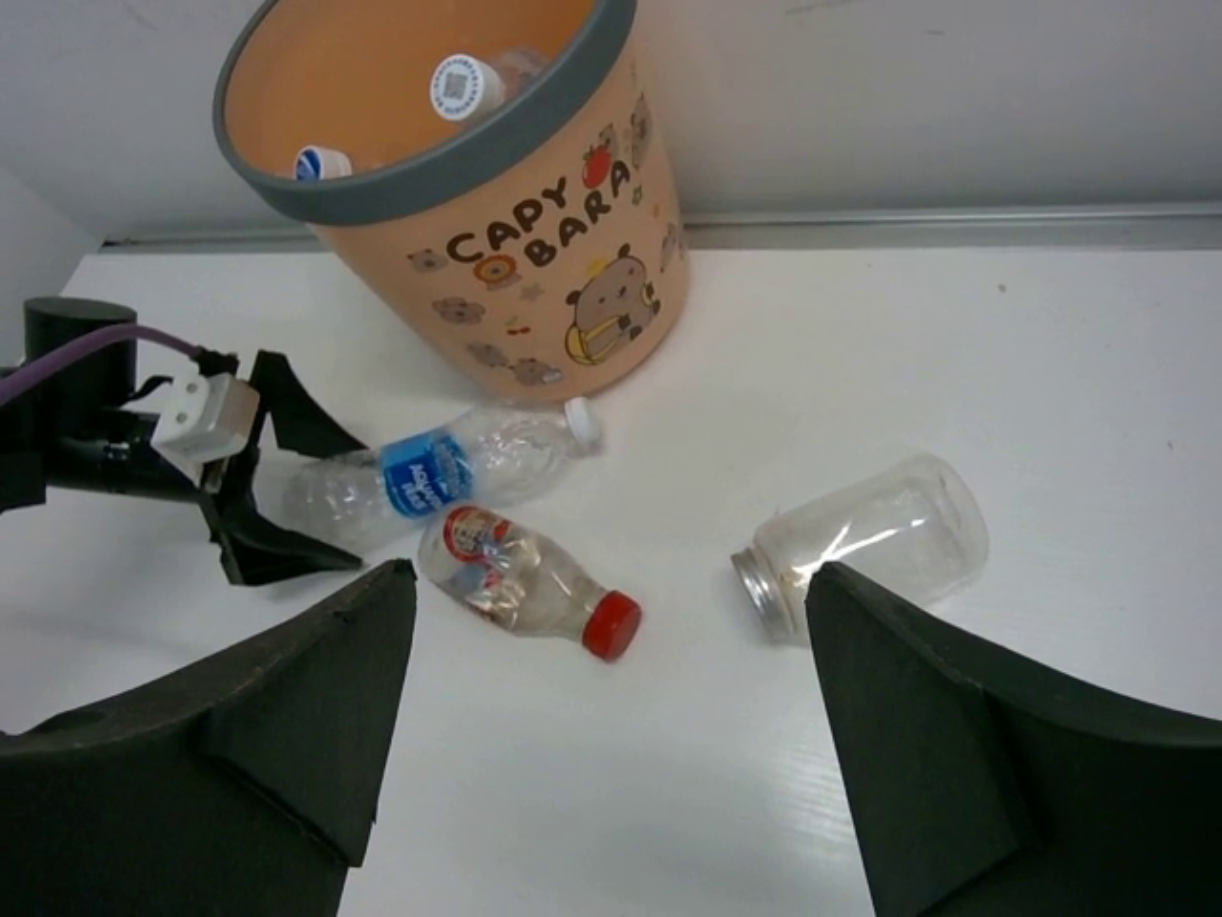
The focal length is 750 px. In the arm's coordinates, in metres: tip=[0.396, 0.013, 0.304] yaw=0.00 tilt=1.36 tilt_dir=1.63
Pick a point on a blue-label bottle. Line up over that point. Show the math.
Blue-label bottle: at (440, 469)
Going straight down, the gripper lands at: (786, 762)
Gap right in the image ≈ -0.210 m
Gap up in the image ≈ 0.196 m
Image right, in the arm's axes = (cos(yaw), sin(yaw)) = (cos(0.00), sin(0.00)) = (1.000, 0.000)
Image up, in the arm's axes = (-sin(yaw), cos(yaw)) = (0.000, 1.000)
Move = gap right × image right + gap up × image up = -0.210 × (1.000, 0.000) + 0.196 × (0.000, 1.000) = (-0.210, 0.196) m
Target = tip + move = (0.396, 0.013) + (-0.210, 0.196) = (0.186, 0.209) m
Length of the move = √((-0.210)² + 0.196²) = 0.287 m
Lined up before moving (within 0.02 m)? 0.287 ≥ 0.02, so no
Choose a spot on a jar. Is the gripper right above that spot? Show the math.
Jar: at (869, 541)
Going straight down, the gripper lands at: (786, 762)
Gap right in the image ≈ 0.061 m
Gap up in the image ≈ 0.099 m
Image right, in the arm's axes = (cos(yaw), sin(yaw)) = (cos(0.00), sin(0.00)) = (1.000, 0.000)
Image up, in the arm's axes = (-sin(yaw), cos(yaw)) = (0.000, 1.000)
Move = gap right × image right + gap up × image up = 0.061 × (1.000, 0.000) + 0.099 × (0.000, 1.000) = (0.061, 0.099) m
Target = tip + move = (0.396, 0.013) + (0.061, 0.099) = (0.457, 0.112) m
Length of the move = √(0.061² + 0.099²) = 0.116 m
Lined up (within 0.02 m)? 0.116 ≥ 0.02, so no
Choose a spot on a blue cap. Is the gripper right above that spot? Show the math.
Blue cap: at (319, 163)
Going straight down, the gripper lands at: (786, 762)
Gap right in the image ≈ -0.214 m
Gap up in the image ≈ 0.320 m
Image right, in the arm's axes = (cos(yaw), sin(yaw)) = (cos(0.00), sin(0.00)) = (1.000, 0.000)
Image up, in the arm's axes = (-sin(yaw), cos(yaw)) = (0.000, 1.000)
Move = gap right × image right + gap up × image up = -0.214 × (1.000, 0.000) + 0.320 × (0.000, 1.000) = (-0.214, 0.320) m
Target = tip + move = (0.396, 0.013) + (-0.214, 0.320) = (0.182, 0.333) m
Length of the move = √((-0.214)² + 0.320²) = 0.385 m
Lined up (within 0.02 m)? 0.385 ≥ 0.02, so no
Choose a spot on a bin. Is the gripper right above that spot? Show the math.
Bin: at (516, 249)
Going straight down, the gripper lands at: (786, 762)
Gap right in the image ≈ -0.097 m
Gap up in the image ≈ 0.245 m
Image right, in the arm's axes = (cos(yaw), sin(yaw)) = (cos(0.00), sin(0.00)) = (1.000, 0.000)
Image up, in the arm's axes = (-sin(yaw), cos(yaw)) = (0.000, 1.000)
Move = gap right × image right + gap up × image up = -0.097 × (1.000, 0.000) + 0.245 × (0.000, 1.000) = (-0.097, 0.245) m
Target = tip + move = (0.396, 0.013) + (-0.097, 0.245) = (0.299, 0.258) m
Length of the move = √((-0.097)² + 0.245²) = 0.264 m
Lined up (within 0.02 m)? 0.264 ≥ 0.02, so no
